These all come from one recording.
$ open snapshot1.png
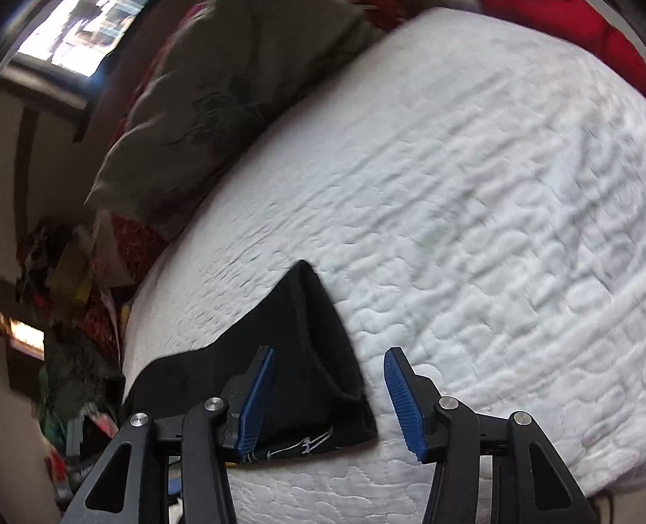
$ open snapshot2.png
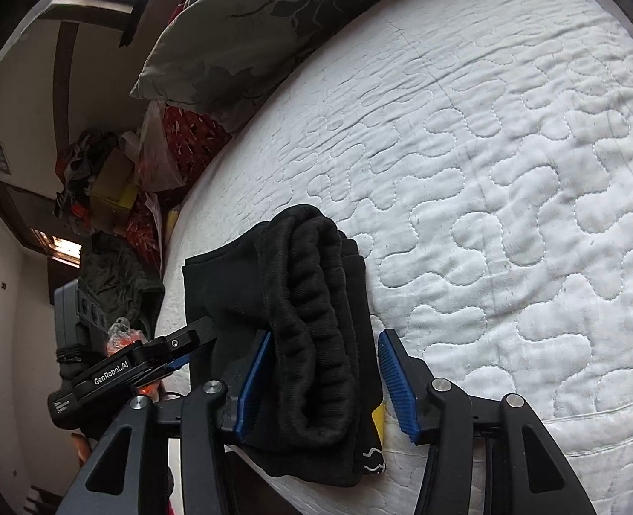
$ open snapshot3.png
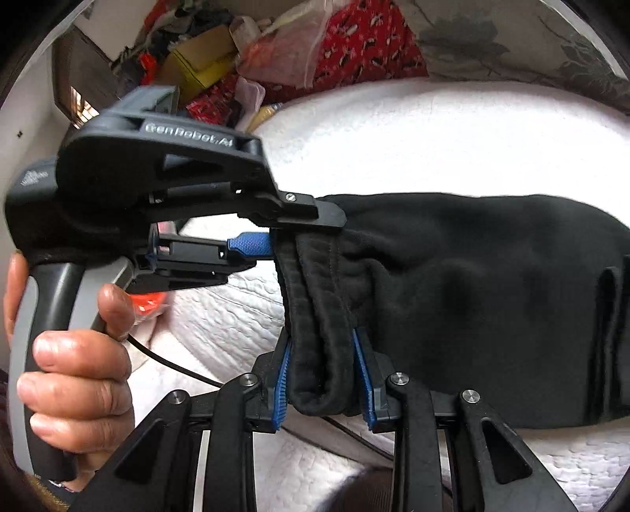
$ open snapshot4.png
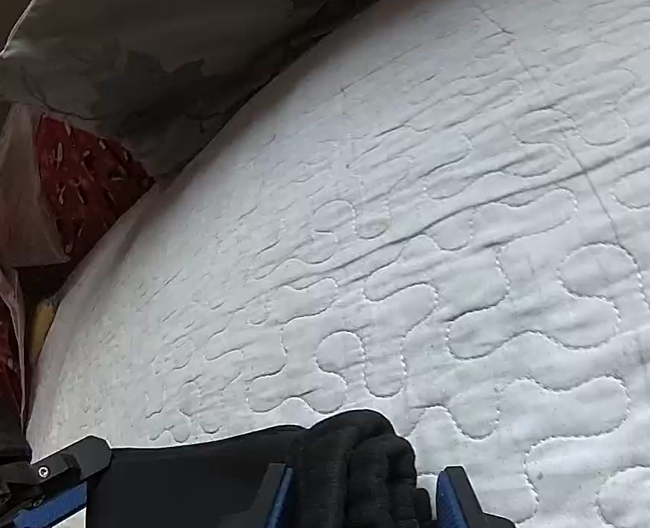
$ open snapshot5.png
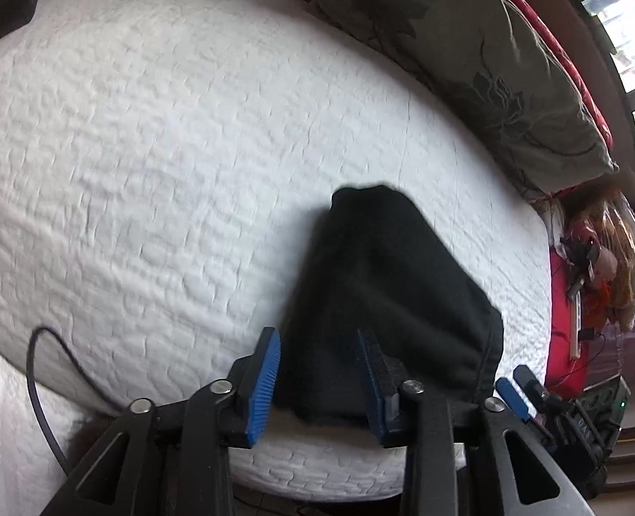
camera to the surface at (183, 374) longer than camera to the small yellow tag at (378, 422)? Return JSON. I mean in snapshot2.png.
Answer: {"result": true}
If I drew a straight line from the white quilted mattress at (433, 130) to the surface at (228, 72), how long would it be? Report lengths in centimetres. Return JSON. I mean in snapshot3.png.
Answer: {"result_cm": 71.8}
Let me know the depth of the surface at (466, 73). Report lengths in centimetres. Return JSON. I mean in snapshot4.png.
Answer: {"result_cm": 19.5}
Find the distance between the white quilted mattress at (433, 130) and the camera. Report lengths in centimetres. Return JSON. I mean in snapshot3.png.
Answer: {"result_cm": 23.8}
